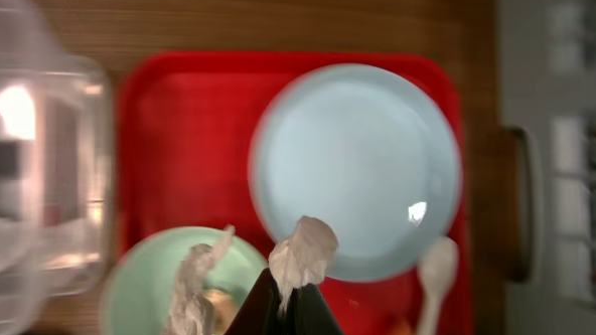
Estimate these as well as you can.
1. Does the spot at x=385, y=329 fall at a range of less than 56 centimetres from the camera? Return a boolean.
True
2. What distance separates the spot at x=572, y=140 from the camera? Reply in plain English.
Somewhere near 27.3 centimetres.
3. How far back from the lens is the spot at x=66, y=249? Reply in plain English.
24.9 centimetres from the camera.
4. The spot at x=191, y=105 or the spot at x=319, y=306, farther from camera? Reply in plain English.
That's the spot at x=191, y=105.
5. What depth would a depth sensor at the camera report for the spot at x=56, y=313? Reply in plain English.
About 25.0 centimetres.
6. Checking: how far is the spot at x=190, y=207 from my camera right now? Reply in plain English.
That's 27.2 centimetres.
